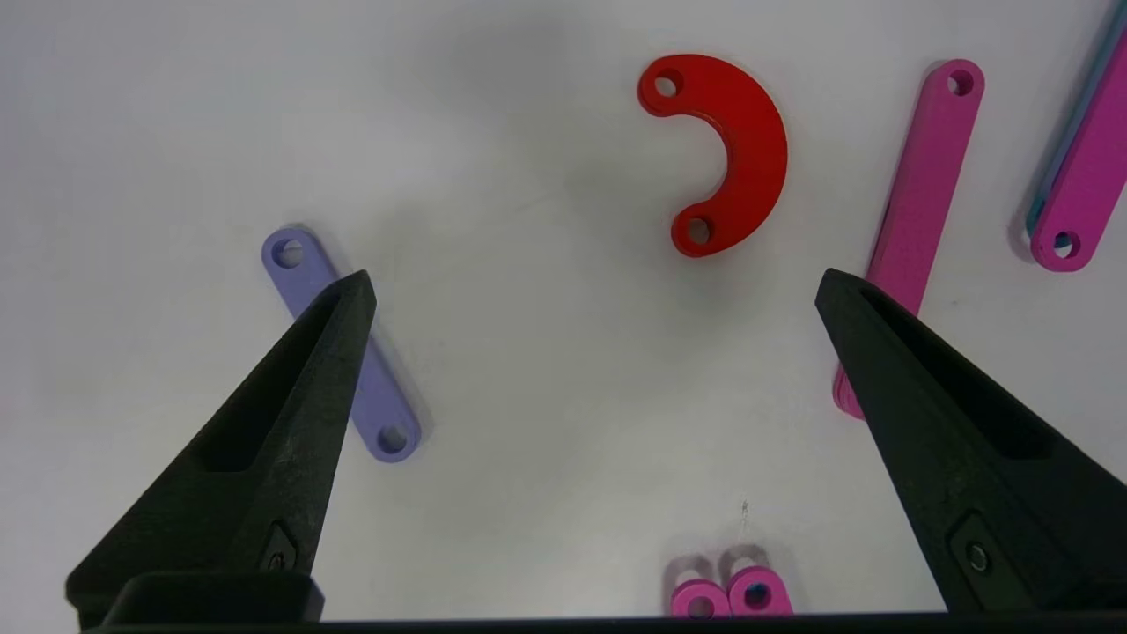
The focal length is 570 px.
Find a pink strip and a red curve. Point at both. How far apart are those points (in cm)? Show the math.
Pink strip: pixel (916, 220), depth ≈ 19.4 cm
Red curve: pixel (759, 153), depth ≈ 19.6 cm
Offset in the image plane ≈ 5.9 cm
Depth offset = 19.6 − 19.4 = 0.2 cm
Distance = √(offset in the image plane² + depth offset²) = √(5.9² + 0.2²) = 5.9 cm
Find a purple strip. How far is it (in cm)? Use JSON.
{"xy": [383, 394], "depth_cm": 19.2}
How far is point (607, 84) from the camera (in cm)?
19.8
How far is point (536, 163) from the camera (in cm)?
19.8
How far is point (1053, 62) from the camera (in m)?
0.201
